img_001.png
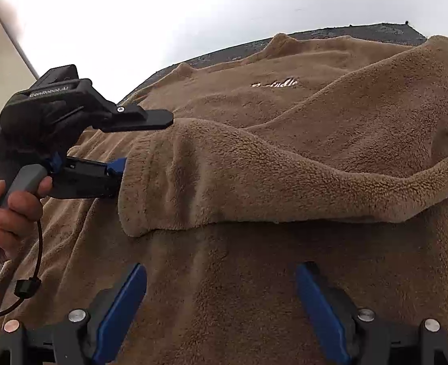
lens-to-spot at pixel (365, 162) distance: 14 centimeters.
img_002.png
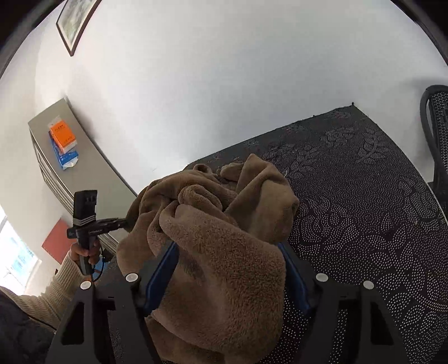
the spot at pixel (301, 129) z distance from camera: 49 centimeters.
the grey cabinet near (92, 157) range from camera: 109 centimeters.
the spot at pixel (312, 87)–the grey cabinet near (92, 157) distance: 154 centimeters.
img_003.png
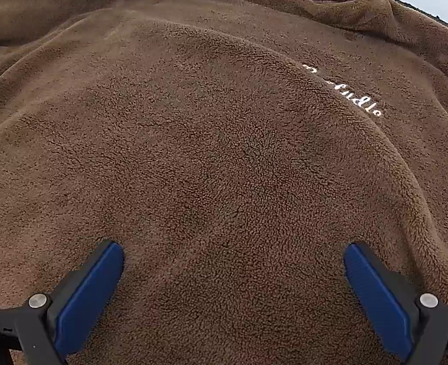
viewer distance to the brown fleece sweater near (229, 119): 15 centimeters.
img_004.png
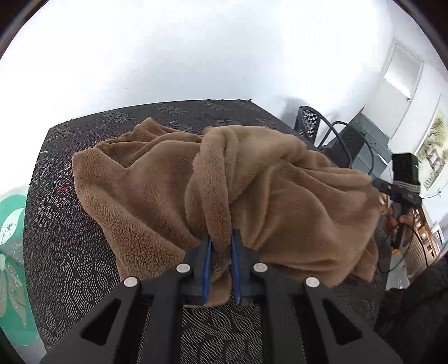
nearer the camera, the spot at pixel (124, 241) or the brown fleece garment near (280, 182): The spot at pixel (124, 241).
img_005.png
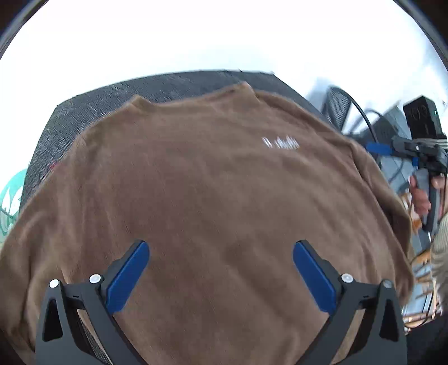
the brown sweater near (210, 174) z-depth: 21 centimeters.
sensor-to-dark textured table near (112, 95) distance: 32 centimeters.
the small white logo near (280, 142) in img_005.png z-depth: 27 centimeters.
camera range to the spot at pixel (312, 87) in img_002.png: 44 centimeters.
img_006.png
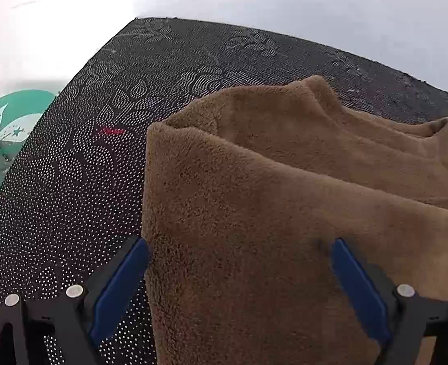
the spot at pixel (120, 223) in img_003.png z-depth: 12 centimeters.
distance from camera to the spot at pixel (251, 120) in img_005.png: 30 centimeters.
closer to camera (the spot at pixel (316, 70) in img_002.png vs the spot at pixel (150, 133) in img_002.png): The spot at pixel (316, 70) in img_002.png.
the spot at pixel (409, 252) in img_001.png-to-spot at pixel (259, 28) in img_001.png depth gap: 48 centimeters.
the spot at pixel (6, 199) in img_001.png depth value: 13 centimeters.
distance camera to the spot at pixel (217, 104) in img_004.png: 55 centimeters.
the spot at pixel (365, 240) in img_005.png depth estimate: 21 centimeters.
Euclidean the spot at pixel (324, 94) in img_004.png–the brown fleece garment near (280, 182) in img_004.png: 125 centimeters.
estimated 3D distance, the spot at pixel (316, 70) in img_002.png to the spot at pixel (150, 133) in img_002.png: 86 centimeters.
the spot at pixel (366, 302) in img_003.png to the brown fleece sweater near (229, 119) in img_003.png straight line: 12 centimeters.
